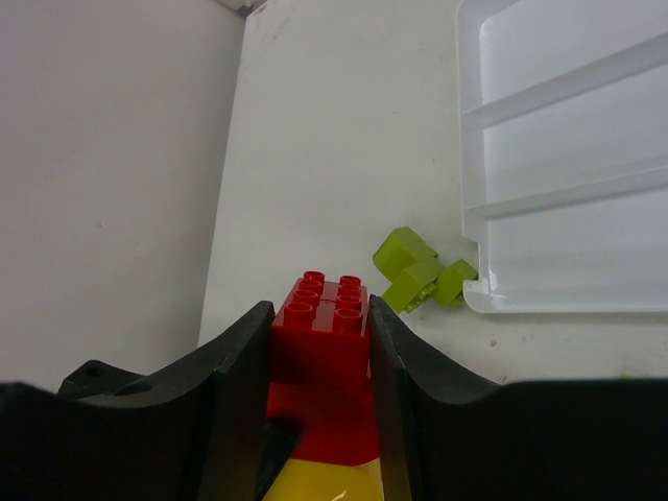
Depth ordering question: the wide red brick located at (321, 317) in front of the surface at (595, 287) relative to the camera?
Yes.
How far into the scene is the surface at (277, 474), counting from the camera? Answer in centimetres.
14.7
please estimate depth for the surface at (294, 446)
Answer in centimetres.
14.7
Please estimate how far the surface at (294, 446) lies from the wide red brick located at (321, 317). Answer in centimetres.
4.9
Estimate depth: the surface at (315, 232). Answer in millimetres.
506
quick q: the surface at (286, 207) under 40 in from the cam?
Yes.
